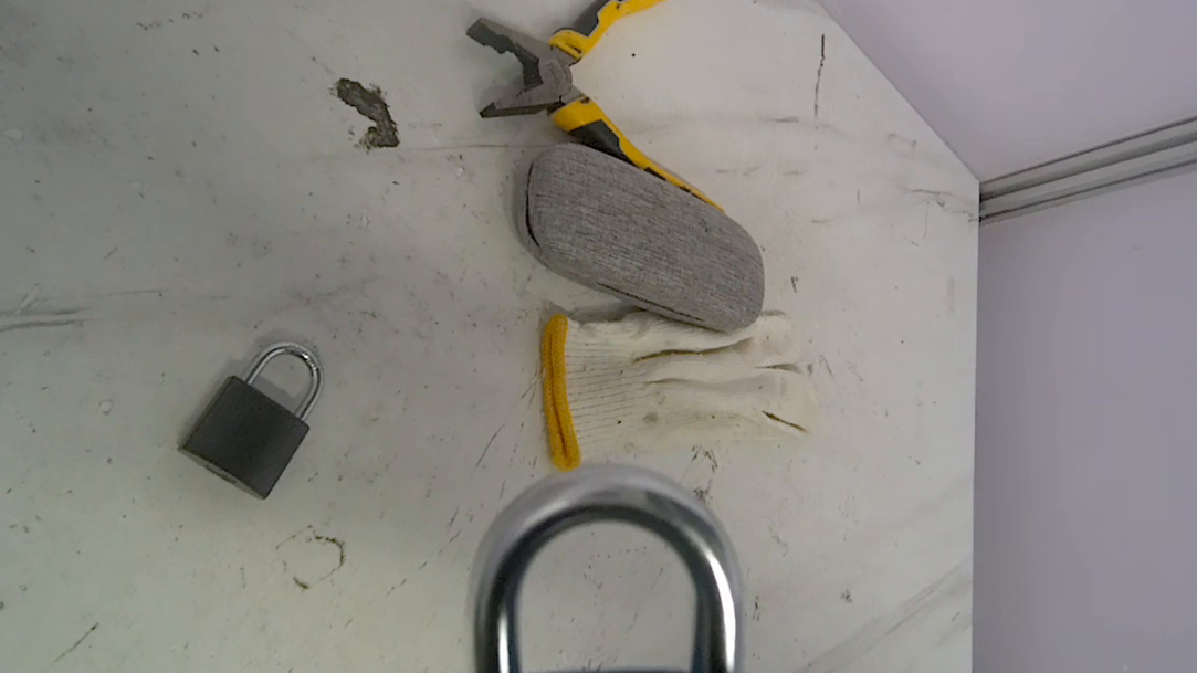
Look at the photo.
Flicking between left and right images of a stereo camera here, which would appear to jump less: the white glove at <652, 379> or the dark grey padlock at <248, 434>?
the white glove
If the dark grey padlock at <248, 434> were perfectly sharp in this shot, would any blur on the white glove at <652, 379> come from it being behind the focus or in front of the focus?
behind the focus
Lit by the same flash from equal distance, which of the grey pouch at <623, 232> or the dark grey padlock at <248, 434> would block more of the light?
the grey pouch
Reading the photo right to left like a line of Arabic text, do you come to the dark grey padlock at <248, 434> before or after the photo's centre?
after
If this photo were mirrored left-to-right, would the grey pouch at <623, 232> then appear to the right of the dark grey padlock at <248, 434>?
no
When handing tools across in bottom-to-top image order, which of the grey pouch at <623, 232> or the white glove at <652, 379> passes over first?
the white glove
